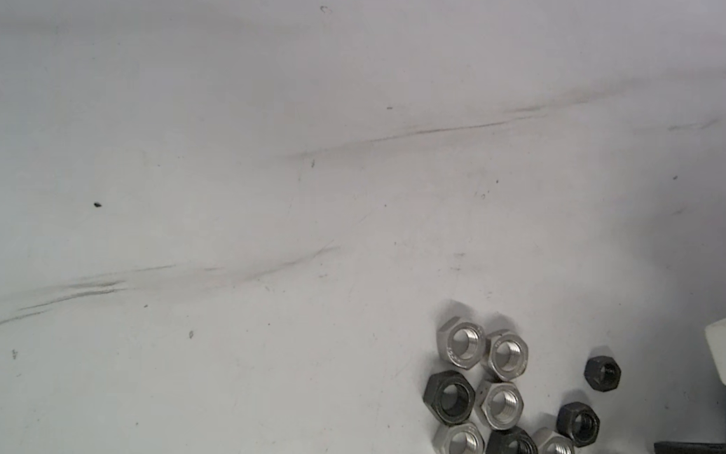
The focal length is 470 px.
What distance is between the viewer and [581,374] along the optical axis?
0.278 metres

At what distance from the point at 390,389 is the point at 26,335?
17.0 centimetres

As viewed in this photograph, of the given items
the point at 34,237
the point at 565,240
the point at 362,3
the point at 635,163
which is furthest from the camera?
the point at 635,163

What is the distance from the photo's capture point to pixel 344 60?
0.255m

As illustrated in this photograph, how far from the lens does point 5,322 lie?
19.8 cm

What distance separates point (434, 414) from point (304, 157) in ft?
0.466

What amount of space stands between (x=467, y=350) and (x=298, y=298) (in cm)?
9.6

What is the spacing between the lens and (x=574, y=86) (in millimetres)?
297

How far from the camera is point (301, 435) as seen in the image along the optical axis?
228 mm

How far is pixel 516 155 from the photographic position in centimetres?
28.0

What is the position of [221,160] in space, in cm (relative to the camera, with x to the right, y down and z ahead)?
(-6.9, -3.0, 23.1)

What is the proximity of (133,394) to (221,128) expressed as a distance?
12.3 centimetres

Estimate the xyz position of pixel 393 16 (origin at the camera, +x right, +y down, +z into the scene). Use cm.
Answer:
(1.7, -10.8, 26.6)

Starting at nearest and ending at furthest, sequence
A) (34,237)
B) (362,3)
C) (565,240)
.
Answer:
(34,237) < (362,3) < (565,240)

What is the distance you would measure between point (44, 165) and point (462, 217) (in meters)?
0.206

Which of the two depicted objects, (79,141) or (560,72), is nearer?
(79,141)

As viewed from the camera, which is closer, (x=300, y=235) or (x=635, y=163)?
(x=300, y=235)

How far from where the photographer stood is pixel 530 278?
274mm

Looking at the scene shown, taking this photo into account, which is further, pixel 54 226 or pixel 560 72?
pixel 560 72

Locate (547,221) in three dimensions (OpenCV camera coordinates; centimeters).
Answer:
(11.0, -0.2, 28.1)

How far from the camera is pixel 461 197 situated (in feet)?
0.875

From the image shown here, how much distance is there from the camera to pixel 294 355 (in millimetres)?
231

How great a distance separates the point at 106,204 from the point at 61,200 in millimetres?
18
